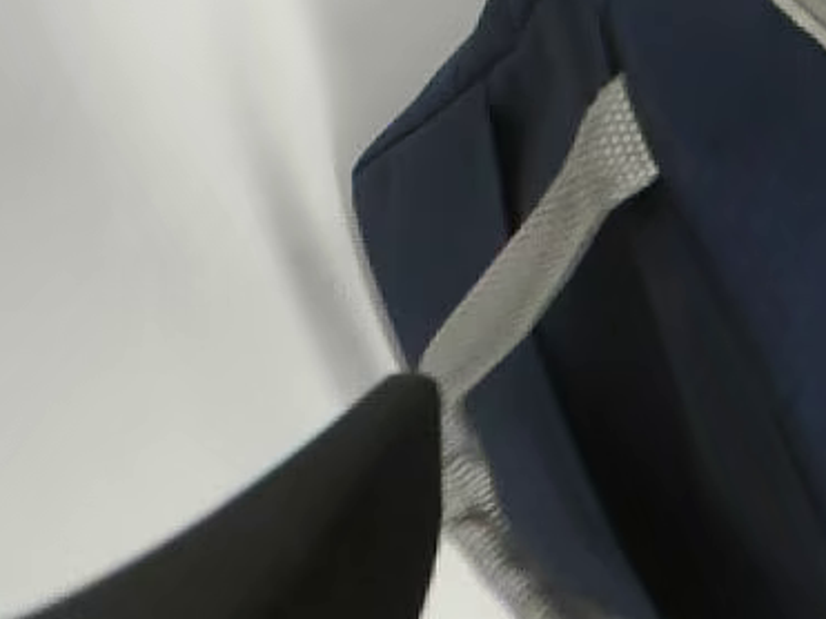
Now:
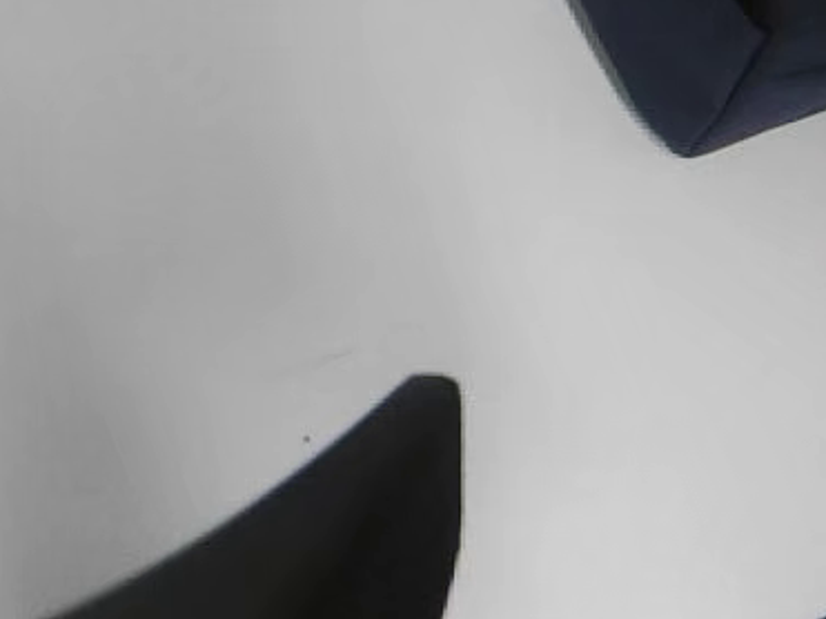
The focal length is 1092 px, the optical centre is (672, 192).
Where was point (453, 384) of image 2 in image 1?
on the gripper
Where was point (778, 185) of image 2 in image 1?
out of view
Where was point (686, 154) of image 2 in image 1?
out of view
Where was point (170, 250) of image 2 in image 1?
out of view
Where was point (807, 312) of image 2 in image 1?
out of view
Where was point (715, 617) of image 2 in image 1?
out of view
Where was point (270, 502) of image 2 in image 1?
on the gripper
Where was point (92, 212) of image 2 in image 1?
out of view
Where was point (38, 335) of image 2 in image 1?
out of view
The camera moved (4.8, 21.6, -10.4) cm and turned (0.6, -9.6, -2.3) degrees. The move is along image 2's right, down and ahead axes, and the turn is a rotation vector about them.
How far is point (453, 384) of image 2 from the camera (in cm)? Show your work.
Match in image 1: it moves with the camera, so can't triangulate
Depth ≈ 11.6 cm
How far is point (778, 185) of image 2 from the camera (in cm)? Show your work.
Match in image 1: out of view, so can't triangulate
Depth ≈ 48.1 cm
